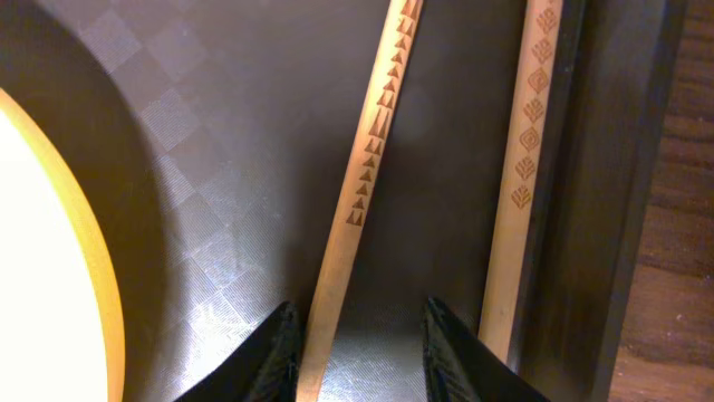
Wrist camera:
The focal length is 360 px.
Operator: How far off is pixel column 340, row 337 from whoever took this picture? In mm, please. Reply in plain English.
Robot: From where the picture was taken, pixel column 340, row 337 is about 99 mm away.
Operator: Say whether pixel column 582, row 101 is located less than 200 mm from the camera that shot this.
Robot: yes
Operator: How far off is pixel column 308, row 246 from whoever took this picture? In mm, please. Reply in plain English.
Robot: Along the camera's viewing axis, pixel column 308, row 246 is 97 mm out.
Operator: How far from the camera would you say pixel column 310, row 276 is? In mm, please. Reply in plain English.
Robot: Seen from the camera, pixel column 310, row 276 lies at a depth of 98 mm.
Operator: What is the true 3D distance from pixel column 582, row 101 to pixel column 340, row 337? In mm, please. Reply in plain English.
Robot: As the crow flies, pixel column 582, row 101 to pixel column 340, row 337 is 87 mm.
